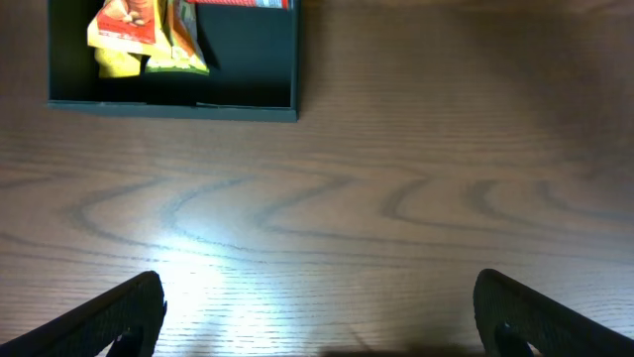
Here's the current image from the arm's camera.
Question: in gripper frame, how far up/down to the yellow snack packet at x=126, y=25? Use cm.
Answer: up: 7.6 centimetres

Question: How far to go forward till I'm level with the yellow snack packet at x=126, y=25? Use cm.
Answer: around 22.2 centimetres

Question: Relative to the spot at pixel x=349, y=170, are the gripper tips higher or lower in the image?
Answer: lower

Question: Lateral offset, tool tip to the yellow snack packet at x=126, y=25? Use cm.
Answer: left: 15.9 centimetres

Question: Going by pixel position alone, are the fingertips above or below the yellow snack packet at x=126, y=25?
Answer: below

